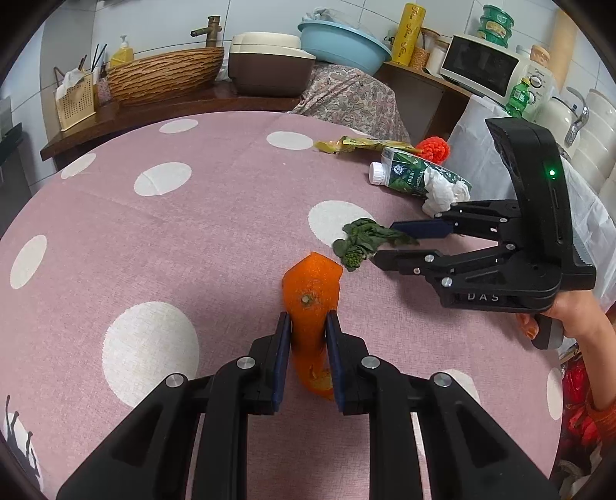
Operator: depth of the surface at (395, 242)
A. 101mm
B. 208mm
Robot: B
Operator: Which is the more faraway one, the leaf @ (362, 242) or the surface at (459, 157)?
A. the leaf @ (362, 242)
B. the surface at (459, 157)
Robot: B
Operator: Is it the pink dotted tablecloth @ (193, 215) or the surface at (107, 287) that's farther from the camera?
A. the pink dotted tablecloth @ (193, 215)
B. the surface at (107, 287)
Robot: A
